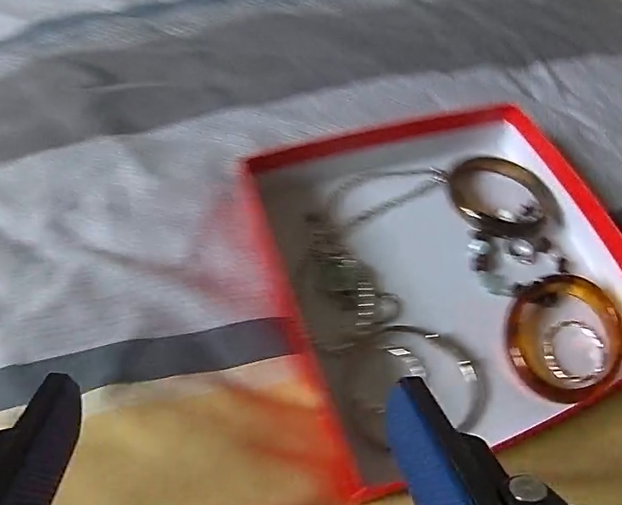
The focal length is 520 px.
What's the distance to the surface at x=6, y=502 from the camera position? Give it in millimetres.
64 millimetres, roughly.
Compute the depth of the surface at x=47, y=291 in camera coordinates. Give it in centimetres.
27.6 centimetres from the camera.
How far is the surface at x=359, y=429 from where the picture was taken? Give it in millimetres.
Depth: 245 millimetres.
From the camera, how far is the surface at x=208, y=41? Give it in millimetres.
The surface at x=208, y=41 sits about 464 millimetres away.
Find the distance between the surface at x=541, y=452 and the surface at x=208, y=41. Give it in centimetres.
roughly 43.4 centimetres
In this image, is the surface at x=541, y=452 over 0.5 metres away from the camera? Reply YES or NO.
NO
